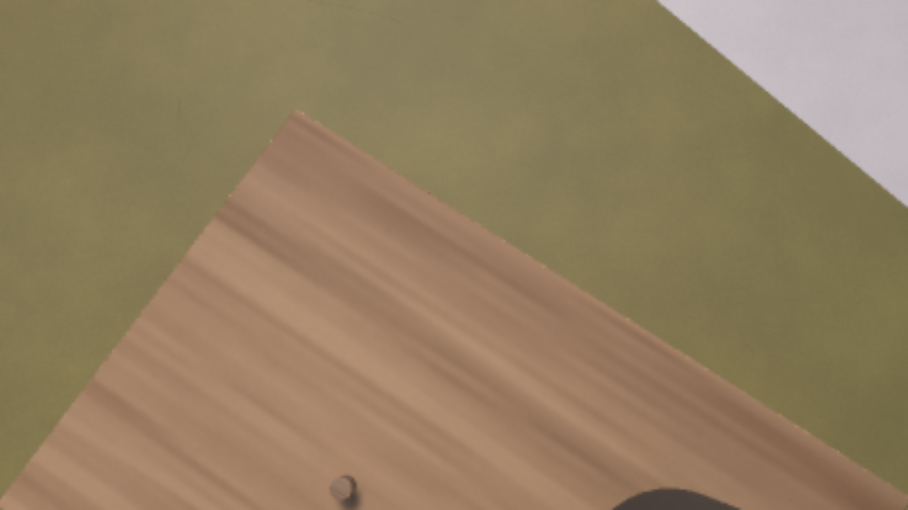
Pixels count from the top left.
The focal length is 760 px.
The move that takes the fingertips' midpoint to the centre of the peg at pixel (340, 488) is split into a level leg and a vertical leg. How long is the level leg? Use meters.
0.04
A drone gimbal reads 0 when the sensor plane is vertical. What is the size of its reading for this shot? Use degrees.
78
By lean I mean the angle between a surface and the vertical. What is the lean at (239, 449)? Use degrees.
90
